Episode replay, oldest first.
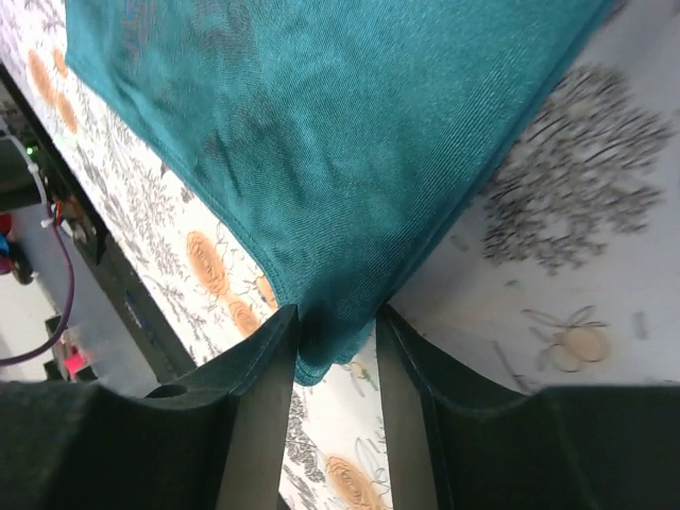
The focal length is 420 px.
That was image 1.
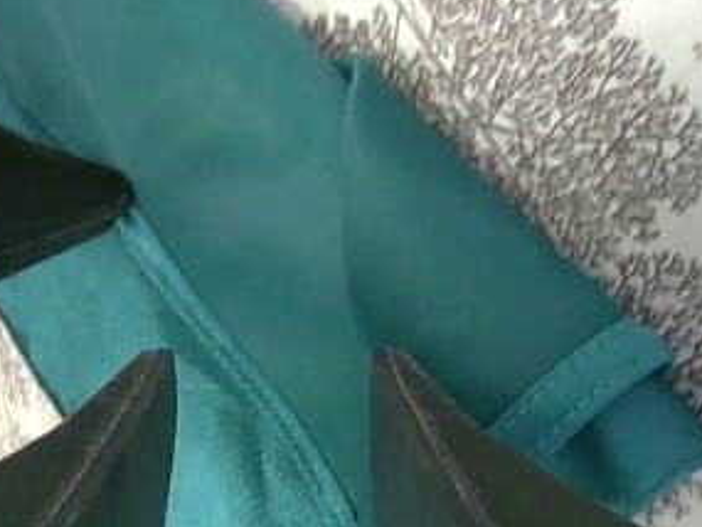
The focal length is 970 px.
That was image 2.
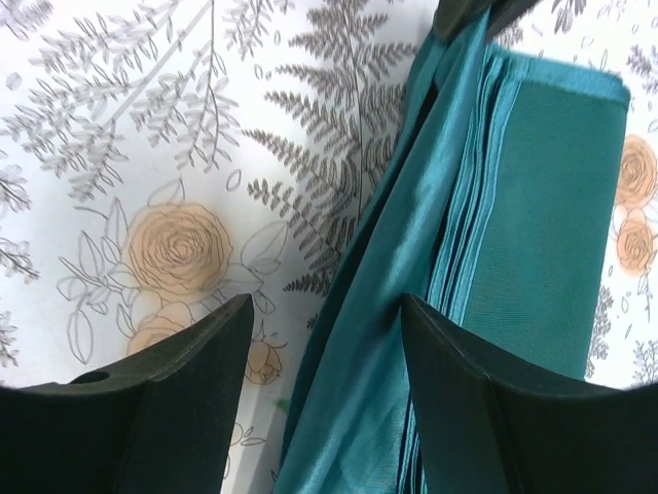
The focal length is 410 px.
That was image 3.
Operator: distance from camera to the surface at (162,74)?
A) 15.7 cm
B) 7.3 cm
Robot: A) 15.7 cm
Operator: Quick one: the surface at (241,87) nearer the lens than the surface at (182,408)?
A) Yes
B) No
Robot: B) No
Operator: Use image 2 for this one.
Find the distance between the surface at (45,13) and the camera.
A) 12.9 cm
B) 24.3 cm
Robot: B) 24.3 cm
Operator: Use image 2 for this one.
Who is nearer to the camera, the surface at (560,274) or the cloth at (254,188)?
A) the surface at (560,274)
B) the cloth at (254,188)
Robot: A) the surface at (560,274)
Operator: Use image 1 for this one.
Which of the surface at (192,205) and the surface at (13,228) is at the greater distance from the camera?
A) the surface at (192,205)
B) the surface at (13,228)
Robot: B) the surface at (13,228)
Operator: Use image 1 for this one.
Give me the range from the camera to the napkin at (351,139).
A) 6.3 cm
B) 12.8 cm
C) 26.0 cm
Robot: B) 12.8 cm
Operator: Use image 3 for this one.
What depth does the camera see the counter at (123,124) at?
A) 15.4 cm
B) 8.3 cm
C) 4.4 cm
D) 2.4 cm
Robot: A) 15.4 cm
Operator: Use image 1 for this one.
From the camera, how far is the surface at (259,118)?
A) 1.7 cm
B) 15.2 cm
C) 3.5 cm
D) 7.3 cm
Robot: B) 15.2 cm
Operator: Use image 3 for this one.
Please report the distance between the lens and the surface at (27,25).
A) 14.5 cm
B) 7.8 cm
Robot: A) 14.5 cm
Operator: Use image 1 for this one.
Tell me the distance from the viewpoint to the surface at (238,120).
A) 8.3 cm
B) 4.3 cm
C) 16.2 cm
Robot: C) 16.2 cm
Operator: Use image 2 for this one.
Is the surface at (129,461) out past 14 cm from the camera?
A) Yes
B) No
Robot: B) No
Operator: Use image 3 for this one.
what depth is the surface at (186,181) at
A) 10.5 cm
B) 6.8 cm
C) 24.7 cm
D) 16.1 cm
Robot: D) 16.1 cm
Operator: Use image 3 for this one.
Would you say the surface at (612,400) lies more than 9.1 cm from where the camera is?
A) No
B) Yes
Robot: A) No
